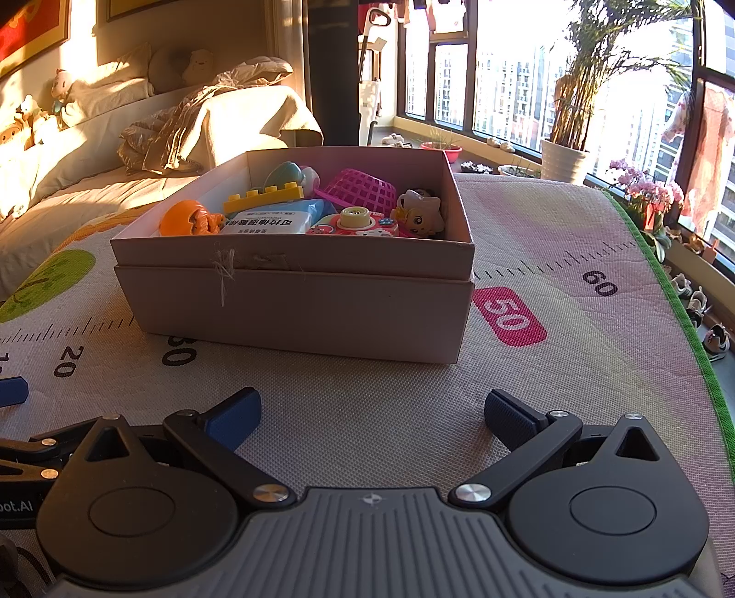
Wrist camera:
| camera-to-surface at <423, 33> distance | 2.660m |
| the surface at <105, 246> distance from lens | 0.302m |
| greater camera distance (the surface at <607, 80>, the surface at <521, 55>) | the surface at <521, 55> |
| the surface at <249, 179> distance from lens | 0.303m |
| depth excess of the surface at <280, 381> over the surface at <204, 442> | 0.096m |
